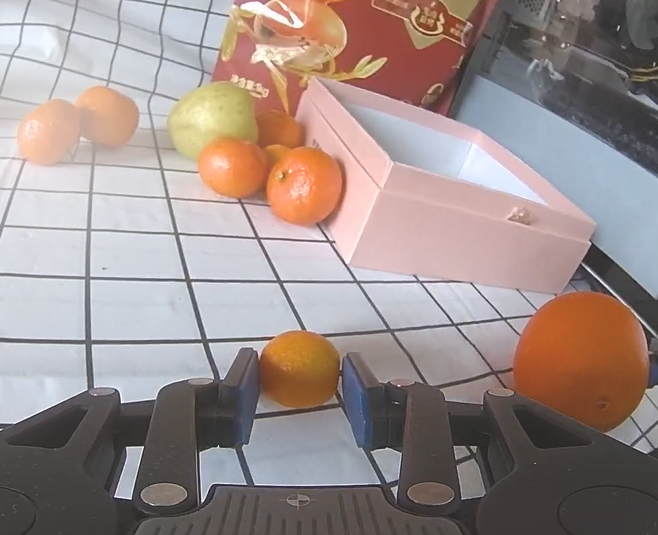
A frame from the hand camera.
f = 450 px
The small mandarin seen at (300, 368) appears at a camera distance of 13.8 centimetres.
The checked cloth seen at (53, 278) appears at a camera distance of 17.1 centimetres.
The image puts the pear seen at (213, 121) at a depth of 28.1 centimetres.
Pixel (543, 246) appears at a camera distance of 29.8 centimetres.
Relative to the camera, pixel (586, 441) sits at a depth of 7.3 centimetres.
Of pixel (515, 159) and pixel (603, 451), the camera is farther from pixel (515, 159).
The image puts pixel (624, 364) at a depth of 16.4 centimetres.
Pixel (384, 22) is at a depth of 37.6 centimetres.
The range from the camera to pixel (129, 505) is 5.7 centimetres.
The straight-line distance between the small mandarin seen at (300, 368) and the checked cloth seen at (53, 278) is 11.9 centimetres.
